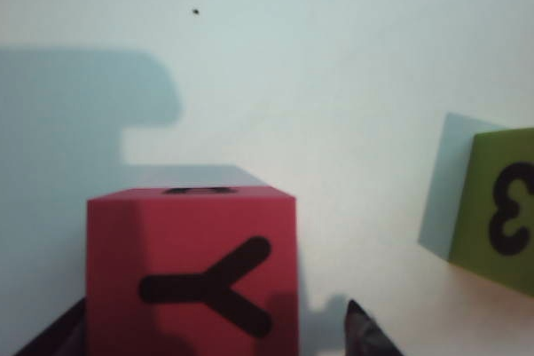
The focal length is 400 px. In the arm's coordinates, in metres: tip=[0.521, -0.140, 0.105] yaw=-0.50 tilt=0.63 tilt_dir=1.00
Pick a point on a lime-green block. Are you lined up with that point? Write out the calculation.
Lime-green block: at (494, 210)
Spot straight below the gripper: (218, 315)
Offset right in the image ~ 0.090 m
Offset up in the image ~ 0.025 m
Image right, in the arm's axes = (cos(yaw), sin(yaw)) = (cos(-0.50), sin(-0.50)) = (0.878, -0.479)
Image up, in the arm's axes = (-sin(yaw), cos(yaw)) = (0.479, 0.878)
Move = offset right * image right + offset up * image up = 0.090 * (0.878, -0.479) + 0.025 * (0.479, 0.878) = (0.091, -0.021) m
New position = tip + move = (0.521, -0.140) + (0.091, -0.021) = (0.612, -0.161) m
Length of the move = sqrt(0.091**2 + (-0.021)**2) = 0.093 m
Lined up (within 0.02 m)? 0.093 >= 0.02, so no
